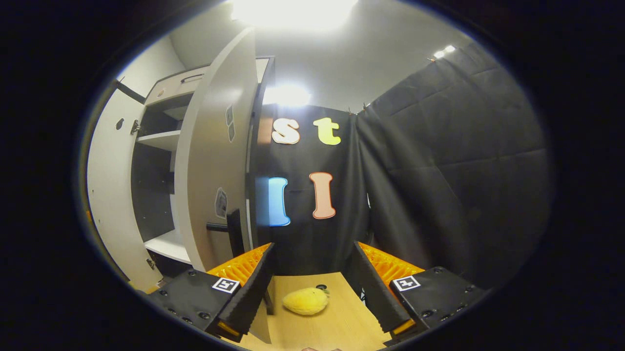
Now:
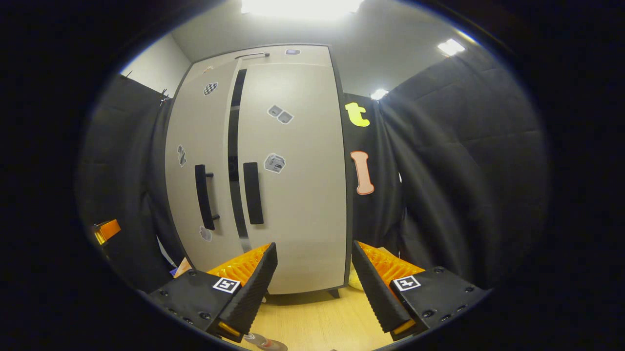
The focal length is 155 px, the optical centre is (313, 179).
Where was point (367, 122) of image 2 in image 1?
[338, 139]
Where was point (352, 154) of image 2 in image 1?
[312, 175]
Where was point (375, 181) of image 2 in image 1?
[339, 204]
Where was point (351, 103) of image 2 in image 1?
[323, 118]
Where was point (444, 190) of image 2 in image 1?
[414, 220]
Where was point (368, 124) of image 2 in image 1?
[339, 142]
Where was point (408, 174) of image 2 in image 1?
[376, 199]
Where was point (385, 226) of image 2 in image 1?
[347, 250]
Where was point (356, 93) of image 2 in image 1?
[334, 107]
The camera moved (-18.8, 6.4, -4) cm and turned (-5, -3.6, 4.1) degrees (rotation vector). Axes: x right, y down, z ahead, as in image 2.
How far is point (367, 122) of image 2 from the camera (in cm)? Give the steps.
Same point in image 1: (338, 139)
Lens distortion: too large to triangulate
Depth ≈ 103.1 cm
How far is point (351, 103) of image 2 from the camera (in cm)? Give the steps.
Same point in image 1: (323, 118)
Lens distortion: too large to triangulate
Depth ≈ 105.2 cm
